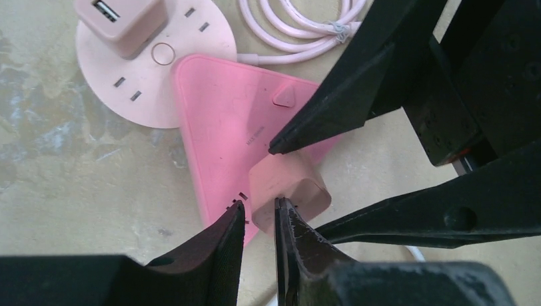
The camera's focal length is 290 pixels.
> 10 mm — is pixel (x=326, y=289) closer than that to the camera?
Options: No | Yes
No
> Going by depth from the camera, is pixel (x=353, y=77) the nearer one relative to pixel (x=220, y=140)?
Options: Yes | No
Yes
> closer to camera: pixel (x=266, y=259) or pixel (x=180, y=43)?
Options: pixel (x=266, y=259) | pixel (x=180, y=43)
pixel (x=180, y=43)
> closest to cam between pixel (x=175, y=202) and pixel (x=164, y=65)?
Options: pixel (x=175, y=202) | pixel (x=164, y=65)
pixel (x=164, y=65)
